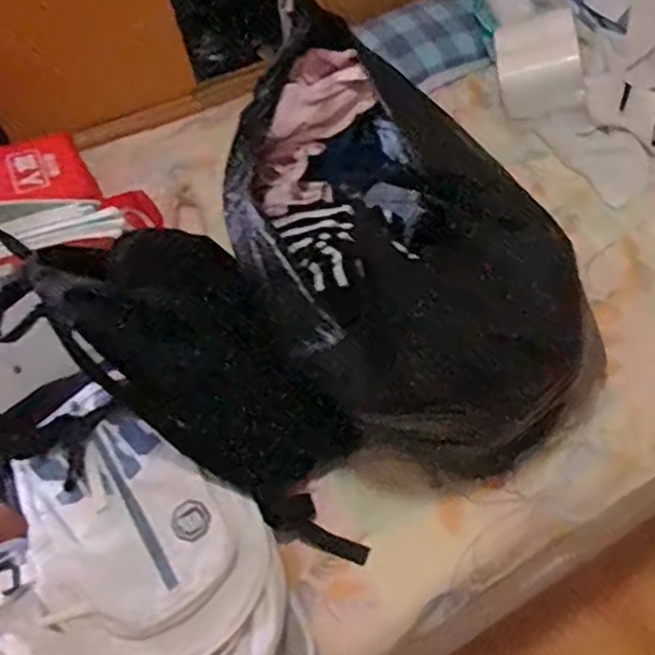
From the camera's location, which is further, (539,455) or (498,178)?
(539,455)

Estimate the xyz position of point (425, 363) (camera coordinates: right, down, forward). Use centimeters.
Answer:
(14.3, 5.1, 101.4)

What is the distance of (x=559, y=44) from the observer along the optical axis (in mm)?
1346

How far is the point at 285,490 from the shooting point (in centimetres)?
103.3

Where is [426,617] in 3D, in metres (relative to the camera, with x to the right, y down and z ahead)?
(0.139, 0.395, 0.986)

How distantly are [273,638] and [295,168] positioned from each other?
0.591 meters

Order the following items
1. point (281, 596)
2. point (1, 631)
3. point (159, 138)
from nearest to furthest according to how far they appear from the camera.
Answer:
point (281, 596)
point (1, 631)
point (159, 138)

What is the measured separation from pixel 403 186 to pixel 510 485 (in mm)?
455

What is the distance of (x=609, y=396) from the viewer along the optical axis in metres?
1.112

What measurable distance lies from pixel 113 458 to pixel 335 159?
0.487 metres

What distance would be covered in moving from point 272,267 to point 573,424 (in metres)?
0.524

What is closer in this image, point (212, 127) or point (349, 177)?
point (349, 177)

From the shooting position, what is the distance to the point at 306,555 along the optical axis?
1.010 metres

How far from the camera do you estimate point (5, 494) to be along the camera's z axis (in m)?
1.059

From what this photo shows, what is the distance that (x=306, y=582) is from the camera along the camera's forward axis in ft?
3.255

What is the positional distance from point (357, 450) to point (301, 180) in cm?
38.6

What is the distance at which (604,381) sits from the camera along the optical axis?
3.602ft

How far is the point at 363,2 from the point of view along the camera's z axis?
5.352ft

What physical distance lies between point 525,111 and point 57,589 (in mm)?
1124

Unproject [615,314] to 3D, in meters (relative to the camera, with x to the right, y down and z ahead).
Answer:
(0.488, -0.022, 1.156)

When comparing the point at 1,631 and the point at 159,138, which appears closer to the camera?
the point at 1,631

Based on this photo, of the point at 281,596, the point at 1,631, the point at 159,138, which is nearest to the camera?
the point at 281,596

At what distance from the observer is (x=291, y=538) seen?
1027mm
